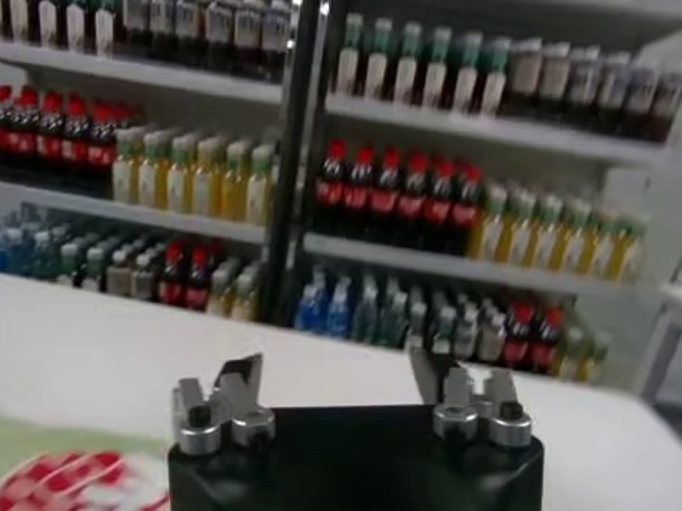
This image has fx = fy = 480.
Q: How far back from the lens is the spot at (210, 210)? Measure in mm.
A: The camera is 1269 mm from the spot at (210, 210).
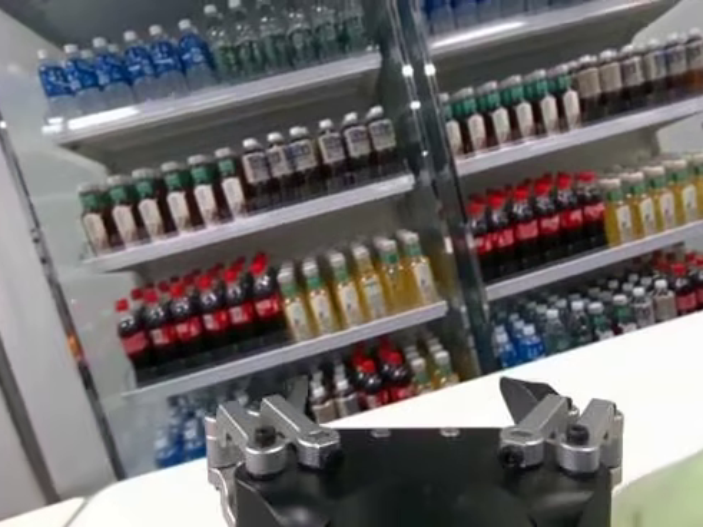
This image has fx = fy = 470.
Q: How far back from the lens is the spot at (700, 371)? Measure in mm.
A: The camera is 461 mm from the spot at (700, 371).
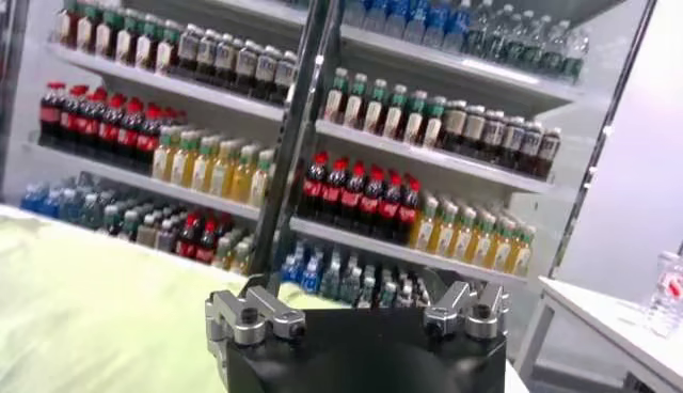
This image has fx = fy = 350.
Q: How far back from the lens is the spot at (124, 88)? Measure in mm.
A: The camera is 1185 mm from the spot at (124, 88).
